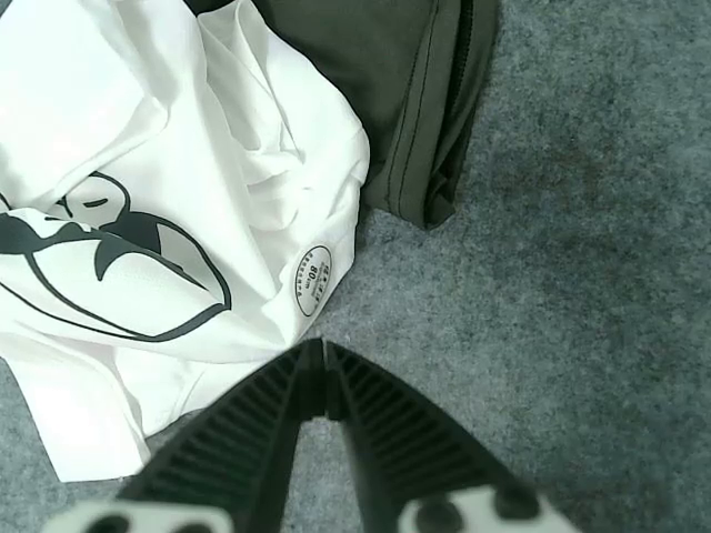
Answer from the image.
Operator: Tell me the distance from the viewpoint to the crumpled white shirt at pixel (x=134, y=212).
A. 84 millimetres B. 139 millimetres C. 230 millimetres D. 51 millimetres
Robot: C. 230 millimetres
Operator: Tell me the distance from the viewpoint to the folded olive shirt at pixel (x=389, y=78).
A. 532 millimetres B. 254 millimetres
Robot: B. 254 millimetres
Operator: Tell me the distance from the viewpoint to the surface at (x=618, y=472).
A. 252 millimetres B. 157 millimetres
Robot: A. 252 millimetres
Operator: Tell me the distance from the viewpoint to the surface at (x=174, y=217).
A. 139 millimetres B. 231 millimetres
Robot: B. 231 millimetres
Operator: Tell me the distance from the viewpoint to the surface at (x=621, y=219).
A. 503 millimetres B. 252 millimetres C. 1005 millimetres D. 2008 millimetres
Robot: B. 252 millimetres
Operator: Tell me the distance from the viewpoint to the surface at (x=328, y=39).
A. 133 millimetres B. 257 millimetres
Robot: B. 257 millimetres
